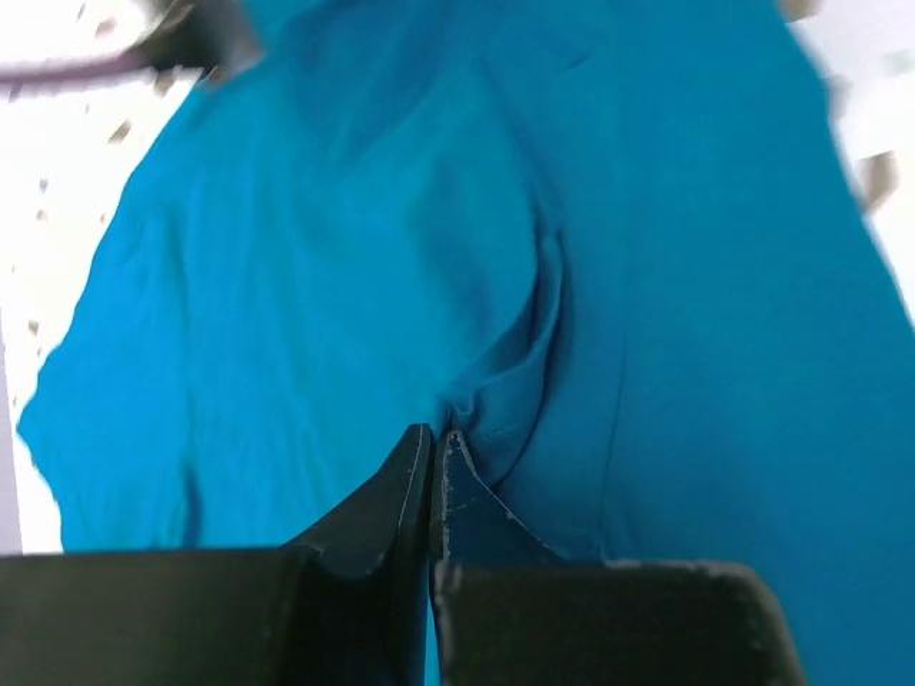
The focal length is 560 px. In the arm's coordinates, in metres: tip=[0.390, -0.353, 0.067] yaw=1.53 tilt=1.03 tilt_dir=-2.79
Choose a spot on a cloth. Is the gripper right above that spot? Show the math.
Cloth: at (548, 227)
Where the gripper would land: (518, 428)
Gap right in the image ≈ 0.010 m
Gap up in the image ≈ 0.068 m
Image right, in the arm's axes = (cos(yaw), sin(yaw)) = (cos(1.53), sin(1.53)) = (0.041, 0.999)
Image up, in the arm's axes = (-sin(yaw), cos(yaw)) = (-0.999, 0.041)
Move = gap right × image right + gap up × image up = 0.010 × (0.041, 0.999) + 0.068 × (-0.999, 0.041) = (-0.068, 0.013) m
Goal = tip + move = (0.390, -0.353) + (-0.068, 0.013) = (0.322, -0.340) m
Distance to move = √((-0.068)² + 0.013²) = 0.069 m
Lined up (within 0.02 m)? 0.069 ≥ 0.02, so no
